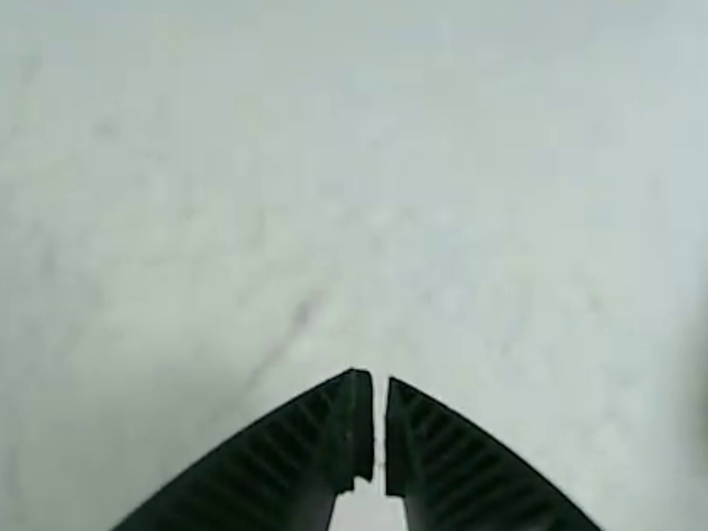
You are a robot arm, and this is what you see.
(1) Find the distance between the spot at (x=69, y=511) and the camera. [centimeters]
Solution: 17.2 centimeters
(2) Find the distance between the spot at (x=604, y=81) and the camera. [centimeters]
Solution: 29.8 centimeters
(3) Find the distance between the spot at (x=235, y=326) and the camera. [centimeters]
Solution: 20.6 centimeters
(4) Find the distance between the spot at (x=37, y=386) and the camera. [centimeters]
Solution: 18.9 centimeters
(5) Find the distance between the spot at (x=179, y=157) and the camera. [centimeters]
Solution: 24.1 centimeters
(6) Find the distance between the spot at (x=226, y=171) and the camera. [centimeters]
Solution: 24.0 centimeters
